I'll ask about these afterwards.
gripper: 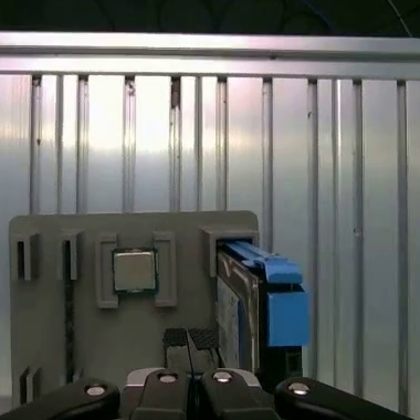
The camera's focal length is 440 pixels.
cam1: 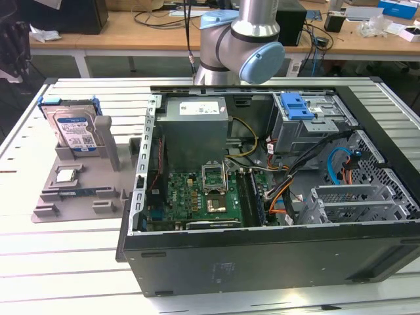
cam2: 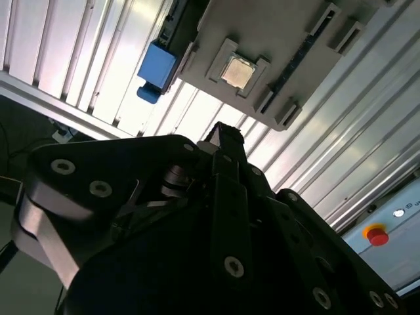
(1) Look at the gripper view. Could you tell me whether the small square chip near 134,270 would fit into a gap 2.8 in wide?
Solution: Yes.
